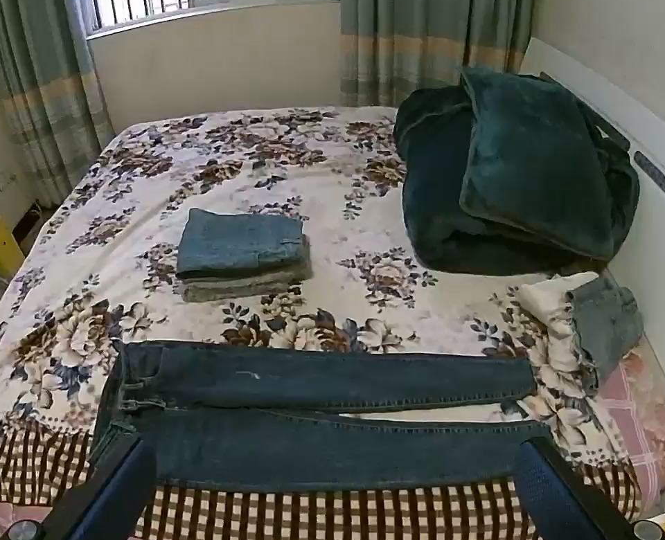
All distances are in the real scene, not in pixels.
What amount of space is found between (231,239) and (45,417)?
603 millimetres

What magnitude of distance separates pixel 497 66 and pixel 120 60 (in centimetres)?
185.0

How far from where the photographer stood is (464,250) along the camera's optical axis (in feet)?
3.28

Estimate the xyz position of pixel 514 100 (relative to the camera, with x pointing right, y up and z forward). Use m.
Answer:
(0.492, 0.481, 1.019)

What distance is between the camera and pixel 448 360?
0.83 metres

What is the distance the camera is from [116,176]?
1462 millimetres

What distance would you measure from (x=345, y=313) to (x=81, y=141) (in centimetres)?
190.7

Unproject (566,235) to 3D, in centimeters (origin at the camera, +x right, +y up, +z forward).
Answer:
(55.1, 9.5, 88.4)

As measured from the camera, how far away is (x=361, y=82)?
1851 mm

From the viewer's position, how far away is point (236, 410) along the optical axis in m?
0.76

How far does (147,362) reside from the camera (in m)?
0.82

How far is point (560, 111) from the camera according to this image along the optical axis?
1.00m

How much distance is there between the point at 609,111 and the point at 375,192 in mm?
847

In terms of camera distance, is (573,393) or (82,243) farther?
(82,243)

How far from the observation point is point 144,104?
1.94 m

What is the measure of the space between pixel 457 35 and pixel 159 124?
1.43 meters

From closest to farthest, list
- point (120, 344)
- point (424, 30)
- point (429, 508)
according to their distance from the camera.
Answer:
point (429, 508)
point (120, 344)
point (424, 30)

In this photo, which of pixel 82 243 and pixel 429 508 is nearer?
pixel 429 508

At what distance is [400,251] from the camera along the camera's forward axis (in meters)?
1.09

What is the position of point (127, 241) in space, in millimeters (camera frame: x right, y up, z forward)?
(-610, 96, 1150)

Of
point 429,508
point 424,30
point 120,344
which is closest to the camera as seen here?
point 429,508

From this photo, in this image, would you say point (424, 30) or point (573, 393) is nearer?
point (573, 393)

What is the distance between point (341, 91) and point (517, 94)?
108.5 centimetres
